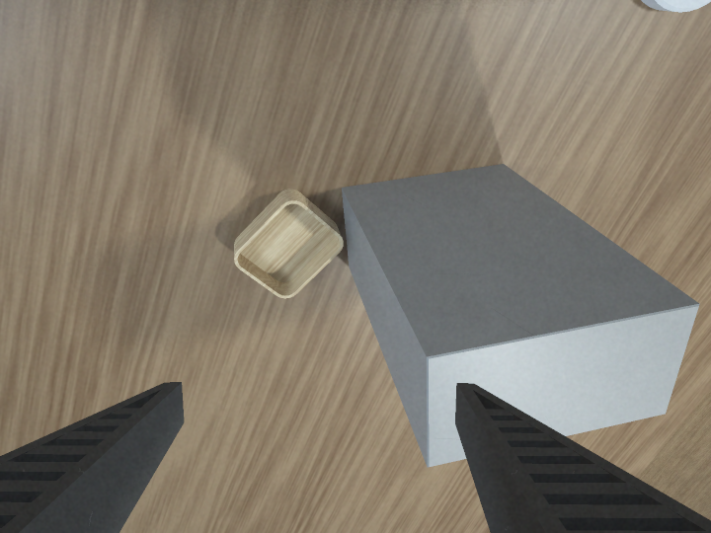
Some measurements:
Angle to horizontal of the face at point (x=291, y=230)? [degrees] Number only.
0

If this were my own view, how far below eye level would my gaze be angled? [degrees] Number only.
59

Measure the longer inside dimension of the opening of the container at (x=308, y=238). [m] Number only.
0.072

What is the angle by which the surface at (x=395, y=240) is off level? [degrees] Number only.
90

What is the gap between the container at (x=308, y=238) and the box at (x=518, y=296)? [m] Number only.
0.006

